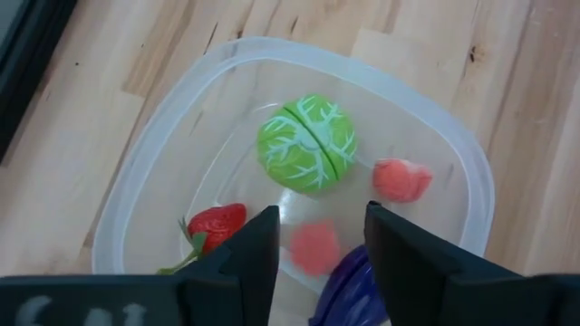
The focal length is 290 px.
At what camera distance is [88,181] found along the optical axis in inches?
8.25

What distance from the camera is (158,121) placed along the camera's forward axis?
0.157 meters

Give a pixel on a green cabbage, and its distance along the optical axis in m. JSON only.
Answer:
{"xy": [307, 146], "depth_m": 0.138}

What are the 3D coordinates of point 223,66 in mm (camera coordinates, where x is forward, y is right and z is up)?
(160, -38, 55)

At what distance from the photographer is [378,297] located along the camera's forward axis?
0.136m

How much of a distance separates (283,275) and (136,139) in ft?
0.461

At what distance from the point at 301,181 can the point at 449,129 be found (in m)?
0.073

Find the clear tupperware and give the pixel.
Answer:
(137,182)

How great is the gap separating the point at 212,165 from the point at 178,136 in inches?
1.25

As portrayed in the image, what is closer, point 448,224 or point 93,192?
point 448,224

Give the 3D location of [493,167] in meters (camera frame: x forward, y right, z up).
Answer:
(0.170, 0.117, -0.001)

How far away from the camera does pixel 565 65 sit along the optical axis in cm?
17.3

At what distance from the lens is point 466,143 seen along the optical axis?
13.3cm

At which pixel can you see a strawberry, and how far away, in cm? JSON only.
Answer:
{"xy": [216, 223], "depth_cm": 15.6}

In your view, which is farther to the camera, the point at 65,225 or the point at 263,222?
the point at 65,225

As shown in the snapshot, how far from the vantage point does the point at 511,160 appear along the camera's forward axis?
169 millimetres

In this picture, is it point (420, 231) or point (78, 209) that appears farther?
point (78, 209)

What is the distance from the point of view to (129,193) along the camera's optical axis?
15.7cm

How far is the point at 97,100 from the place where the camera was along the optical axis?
22.0 cm

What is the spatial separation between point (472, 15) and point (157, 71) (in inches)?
8.65
